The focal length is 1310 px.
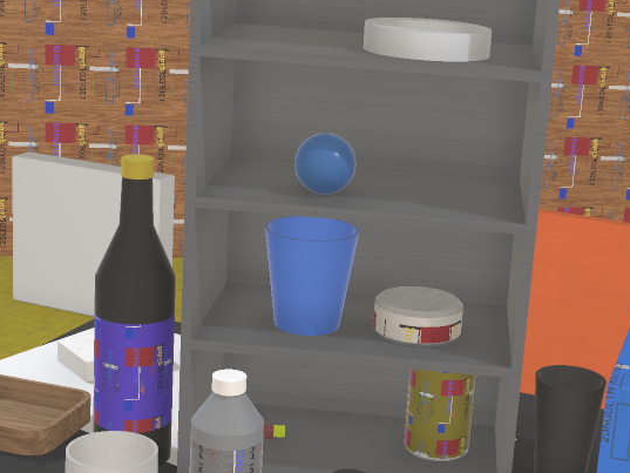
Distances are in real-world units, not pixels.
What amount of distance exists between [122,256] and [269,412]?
0.275 m

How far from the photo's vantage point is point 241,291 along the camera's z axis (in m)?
1.366

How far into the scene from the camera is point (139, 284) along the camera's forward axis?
1231 mm

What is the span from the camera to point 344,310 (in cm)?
132.5

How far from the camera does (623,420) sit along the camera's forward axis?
1049mm

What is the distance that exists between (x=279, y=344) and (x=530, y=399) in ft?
1.348

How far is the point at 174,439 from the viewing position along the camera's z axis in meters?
1.354

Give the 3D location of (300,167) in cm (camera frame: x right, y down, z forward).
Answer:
(-1.3, -6.3, 119.8)

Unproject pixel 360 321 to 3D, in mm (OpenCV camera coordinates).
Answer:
(45, 83, 1296)

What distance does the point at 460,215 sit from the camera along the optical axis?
117.4cm

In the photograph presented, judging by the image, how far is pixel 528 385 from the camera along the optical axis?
1861mm

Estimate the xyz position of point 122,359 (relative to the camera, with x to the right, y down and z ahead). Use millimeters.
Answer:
(-181, 116, 1249)

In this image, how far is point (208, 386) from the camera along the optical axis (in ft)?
4.380

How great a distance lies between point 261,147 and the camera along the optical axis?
4.433 feet

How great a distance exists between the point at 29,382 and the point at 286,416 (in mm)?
276
